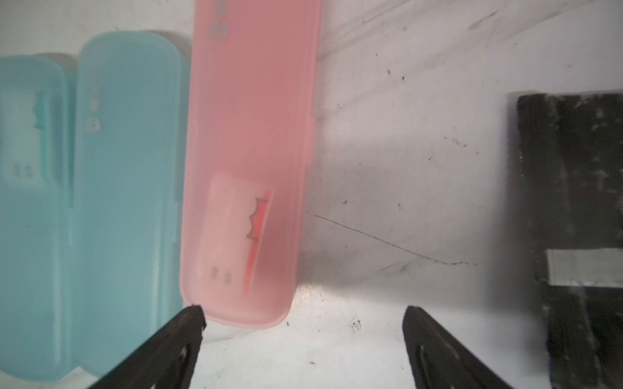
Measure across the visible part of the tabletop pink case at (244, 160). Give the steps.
Physical span: about 7.4 cm
Edge pixels: (186, 157), (308, 165)
Span in the image = sqrt((308 - 186)^2 + (165 - 157)^2) = 122 px
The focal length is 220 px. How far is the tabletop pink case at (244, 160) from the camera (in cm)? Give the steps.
Distance = focal length * physical span / span in the image = 220 * 7.4 / 122 = 13.3 cm
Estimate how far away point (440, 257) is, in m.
0.131
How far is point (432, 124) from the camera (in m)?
0.128
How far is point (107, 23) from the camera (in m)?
0.155
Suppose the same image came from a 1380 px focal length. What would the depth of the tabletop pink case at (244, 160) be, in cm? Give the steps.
Distance = focal length * physical span / span in the image = 1380 * 7.4 / 122 = 83.7 cm
